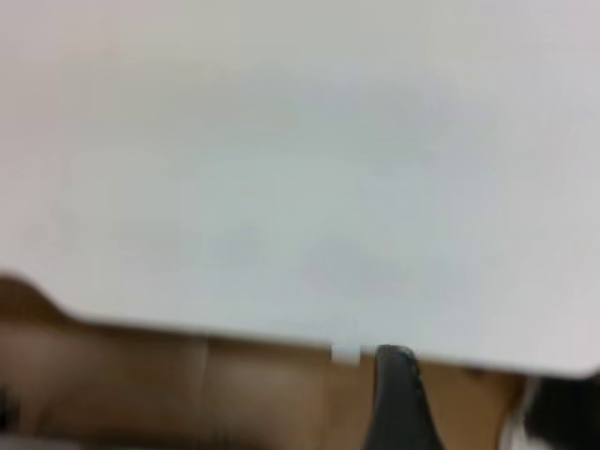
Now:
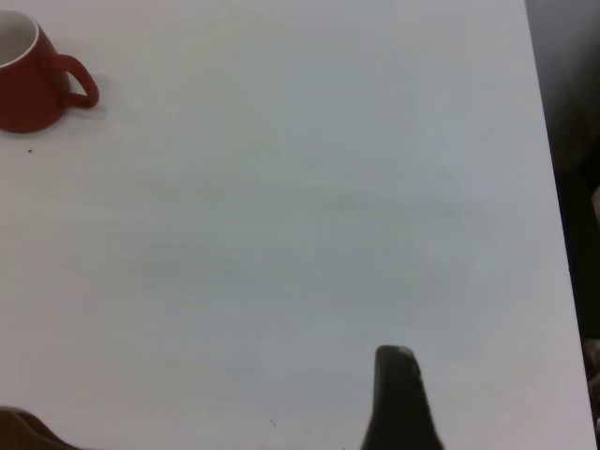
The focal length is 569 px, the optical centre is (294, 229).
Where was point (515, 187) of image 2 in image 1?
[565, 39]
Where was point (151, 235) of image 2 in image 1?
[145, 90]
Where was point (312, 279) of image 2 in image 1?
[326, 146]
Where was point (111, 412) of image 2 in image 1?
[113, 283]
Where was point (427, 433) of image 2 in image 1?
on the gripper
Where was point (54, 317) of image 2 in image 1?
[45, 181]
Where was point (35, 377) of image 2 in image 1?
[31, 245]
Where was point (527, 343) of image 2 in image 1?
[555, 220]
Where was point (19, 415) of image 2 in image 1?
[18, 284]
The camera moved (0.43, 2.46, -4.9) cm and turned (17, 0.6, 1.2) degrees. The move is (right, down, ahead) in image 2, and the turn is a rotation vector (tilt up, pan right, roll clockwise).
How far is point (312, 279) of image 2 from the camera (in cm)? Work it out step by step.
In image 1: (326, 146)
Lens distortion: small
With the camera's turn undone = (326, 146) rotated by (-17, -0.6, -1.2) degrees = (320, 315)
Shift in y = 315 - 279 = 36 px
Pixels from centre = 315 - 229 = 86 px
Depth = (focal length * move down - pixels from centre * move ahead) / shift = (569 * 2.46 - 86 * (-4.9)) / 36 = (1399.74 - (-421.4)) / 36 = 1821.14 / 36 = 50.6 cm
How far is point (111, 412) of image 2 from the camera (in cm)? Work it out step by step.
In image 1: (113, 283)
Lens distortion: small
With the camera's turn undone = (113, 283) rotated by (-17, -0.6, -1.2) degrees = (95, 469)
Shift in y = 469 - 412 = 57 px
Pixels from centre = 469 - 229 = 240 px
Depth = (focal length * move down - pixels from centre * move ahead) / shift = (569 * 2.46 - 240 * (-4.9)) / 57 = (1399.74 - (-1176)) / 57 = 2575.74 / 57 = 45.2 cm
